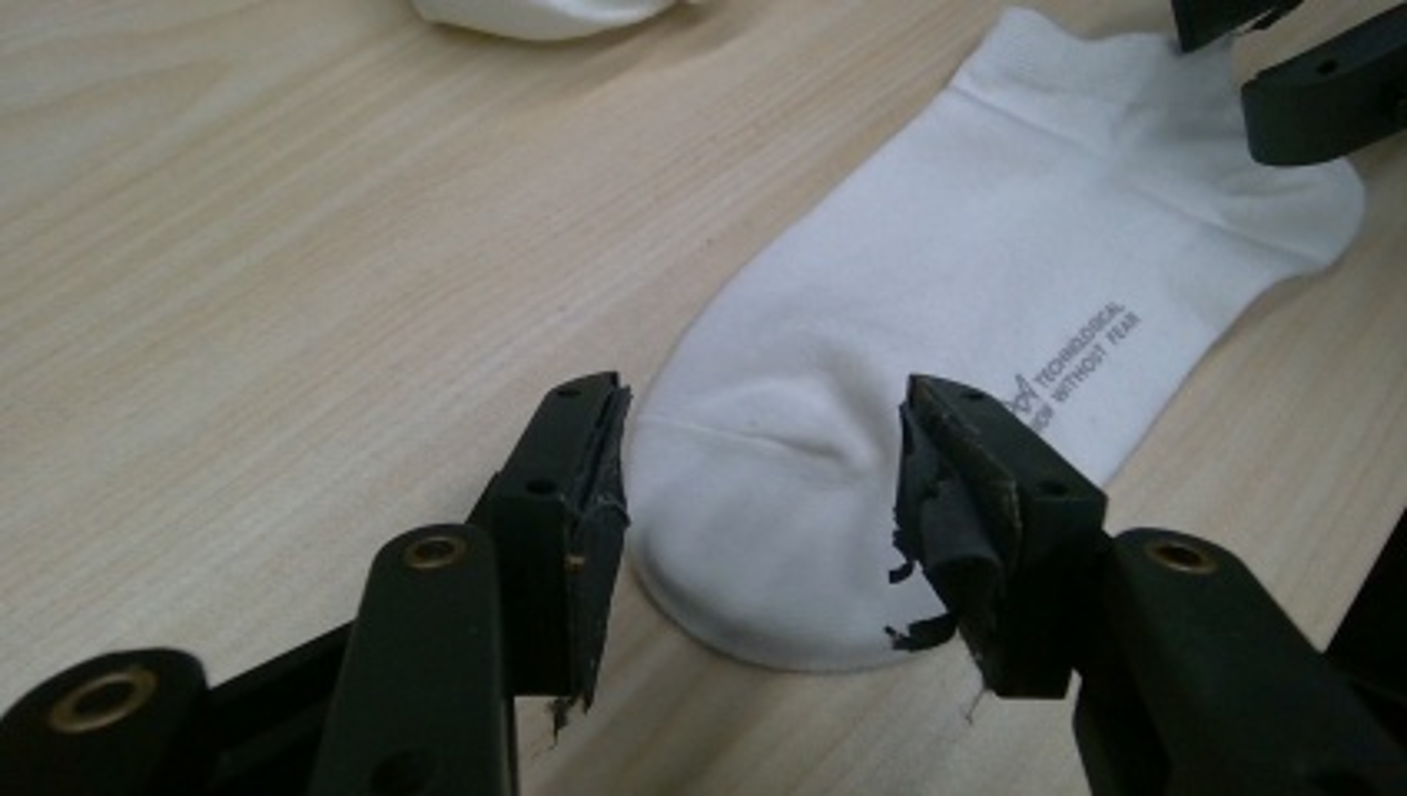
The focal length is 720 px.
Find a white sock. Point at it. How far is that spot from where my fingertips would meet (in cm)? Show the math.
Where the fingertips would meet: at (765, 446), depth ≈ 11.4 cm
White sock: at (1033, 257), depth ≈ 15.8 cm
Forward = object depth - fingertip depth = 15.8 - 11.4 = 4.4 cm
Right of the fingertips ≈ 6.3 cm
Down from the fingertips ≈ -3.9 cm
Total distance = √(forward² + right² + down²) = √(4.4² + 6.3² + (-3.9)²) = 8.6 cm
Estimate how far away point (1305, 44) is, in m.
0.200
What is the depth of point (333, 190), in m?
0.148
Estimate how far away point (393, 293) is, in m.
0.140
